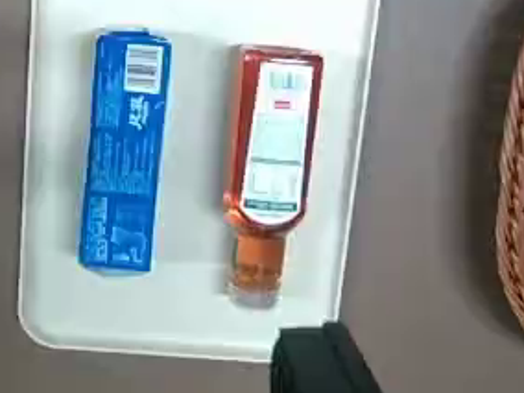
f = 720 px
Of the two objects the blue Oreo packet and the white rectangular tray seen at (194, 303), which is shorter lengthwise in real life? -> The blue Oreo packet
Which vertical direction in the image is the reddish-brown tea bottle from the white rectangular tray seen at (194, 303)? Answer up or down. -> Up
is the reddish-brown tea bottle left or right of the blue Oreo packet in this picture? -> Right
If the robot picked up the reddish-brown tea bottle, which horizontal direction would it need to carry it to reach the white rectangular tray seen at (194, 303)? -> Left
